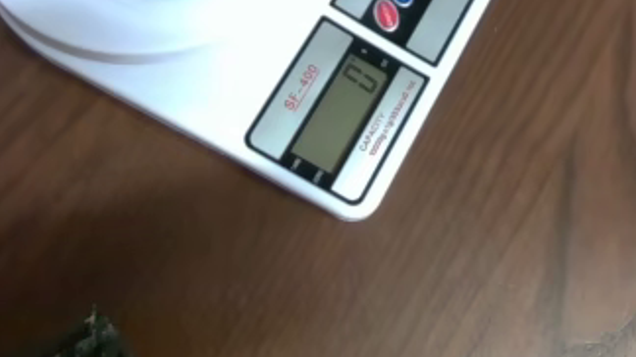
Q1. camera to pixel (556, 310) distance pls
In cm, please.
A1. 27.5 cm

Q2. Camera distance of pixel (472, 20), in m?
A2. 0.292 m

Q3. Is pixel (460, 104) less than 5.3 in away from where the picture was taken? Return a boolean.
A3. false

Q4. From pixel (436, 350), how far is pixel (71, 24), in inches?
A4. 7.9 in

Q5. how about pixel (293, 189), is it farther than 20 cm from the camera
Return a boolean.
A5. true

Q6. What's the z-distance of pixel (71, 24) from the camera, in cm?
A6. 27.2 cm

